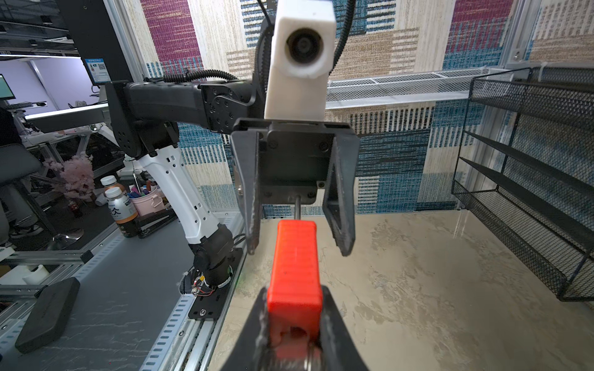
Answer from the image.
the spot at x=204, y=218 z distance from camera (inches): 18
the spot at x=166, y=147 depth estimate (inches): 16
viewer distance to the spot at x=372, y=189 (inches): 29
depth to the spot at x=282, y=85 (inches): 6
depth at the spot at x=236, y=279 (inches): 21
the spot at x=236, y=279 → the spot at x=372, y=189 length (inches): 21
